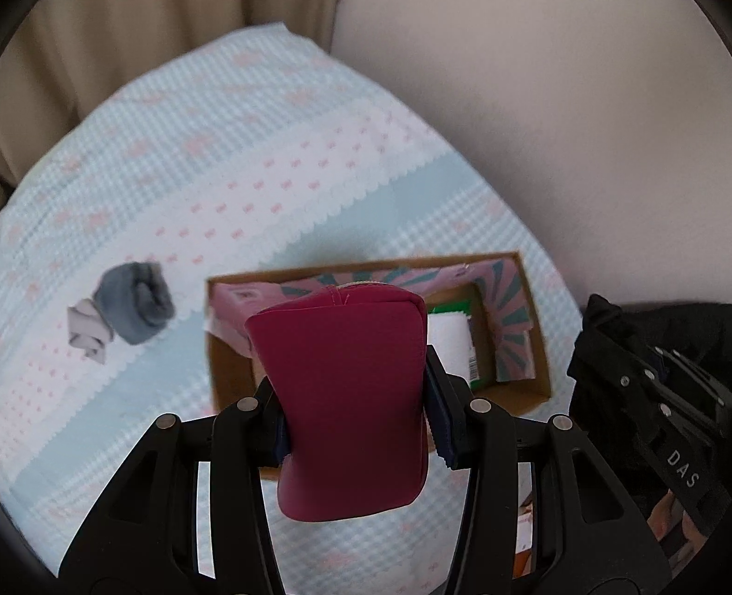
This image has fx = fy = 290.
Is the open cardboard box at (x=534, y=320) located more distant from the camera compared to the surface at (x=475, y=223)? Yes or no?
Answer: No.
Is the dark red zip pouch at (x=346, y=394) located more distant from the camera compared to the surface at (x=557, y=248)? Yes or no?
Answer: No.
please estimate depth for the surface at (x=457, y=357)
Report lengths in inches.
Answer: Roughly 12.1 in.
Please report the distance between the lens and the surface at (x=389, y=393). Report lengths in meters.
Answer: Roughly 0.100 m.
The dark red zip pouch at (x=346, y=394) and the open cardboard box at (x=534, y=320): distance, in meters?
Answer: Roughly 0.249 m.
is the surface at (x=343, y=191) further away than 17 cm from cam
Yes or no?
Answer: Yes.
